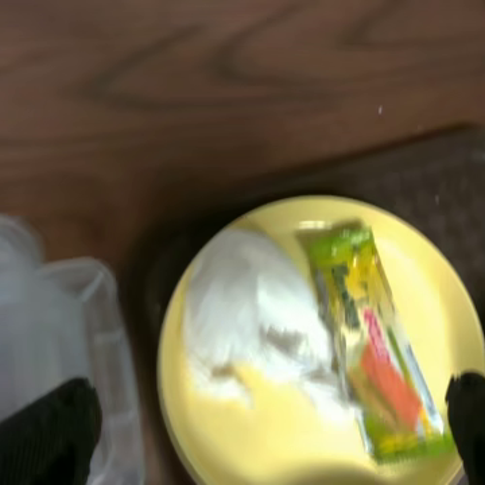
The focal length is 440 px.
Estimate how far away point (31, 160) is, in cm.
28.1
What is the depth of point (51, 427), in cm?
8.1
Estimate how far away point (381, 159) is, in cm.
30.1
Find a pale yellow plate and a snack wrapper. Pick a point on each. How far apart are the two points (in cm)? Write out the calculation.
Pale yellow plate: at (271, 443), depth ≈ 24.3 cm
Snack wrapper: at (403, 430), depth ≈ 23.9 cm
Offset in the image plane ≈ 7.3 cm
Depth offset = 24.3 − 23.9 = 0.4 cm
Straight-line distance = √(offset in the image plane² + depth offset²) = √(7.3² + 0.4²) = 7.3 cm
